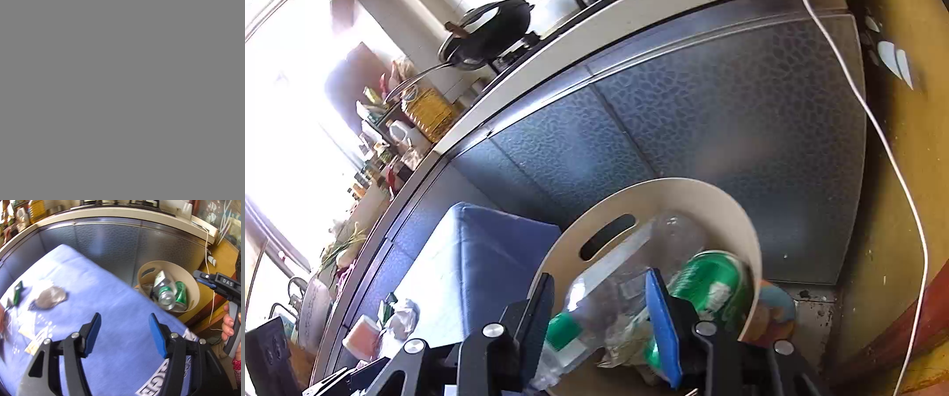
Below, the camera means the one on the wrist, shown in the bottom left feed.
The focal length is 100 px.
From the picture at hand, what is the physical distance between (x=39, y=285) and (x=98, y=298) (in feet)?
0.470

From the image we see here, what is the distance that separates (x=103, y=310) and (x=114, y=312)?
0.020m

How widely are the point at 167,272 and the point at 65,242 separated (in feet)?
2.111

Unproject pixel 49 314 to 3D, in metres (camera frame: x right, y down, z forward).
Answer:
(-0.140, 0.034, 0.164)

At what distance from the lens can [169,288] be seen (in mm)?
250

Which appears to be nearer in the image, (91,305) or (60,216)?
(91,305)

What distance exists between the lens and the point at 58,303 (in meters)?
0.175

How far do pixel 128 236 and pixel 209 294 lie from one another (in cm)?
49.6

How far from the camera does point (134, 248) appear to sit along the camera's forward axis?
0.485 metres

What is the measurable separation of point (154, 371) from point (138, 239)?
0.512 metres

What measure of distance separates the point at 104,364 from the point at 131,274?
1.872ft

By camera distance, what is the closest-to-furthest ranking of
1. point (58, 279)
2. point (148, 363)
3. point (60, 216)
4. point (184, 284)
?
point (148, 363) < point (58, 279) < point (184, 284) < point (60, 216)

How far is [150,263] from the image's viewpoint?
1.098 ft

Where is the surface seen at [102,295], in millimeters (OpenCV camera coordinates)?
(-34, -5, 192)

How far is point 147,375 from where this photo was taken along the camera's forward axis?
0.129m

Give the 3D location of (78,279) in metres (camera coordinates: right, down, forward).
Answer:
(-0.093, -0.039, 0.209)

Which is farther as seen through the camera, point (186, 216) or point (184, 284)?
point (186, 216)

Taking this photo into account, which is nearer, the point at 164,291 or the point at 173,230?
the point at 164,291

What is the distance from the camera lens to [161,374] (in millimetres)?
129

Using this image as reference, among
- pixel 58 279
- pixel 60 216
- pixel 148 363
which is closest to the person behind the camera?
pixel 148 363

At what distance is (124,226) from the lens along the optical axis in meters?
0.394

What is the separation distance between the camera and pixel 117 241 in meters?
0.471

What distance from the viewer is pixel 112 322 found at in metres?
0.168
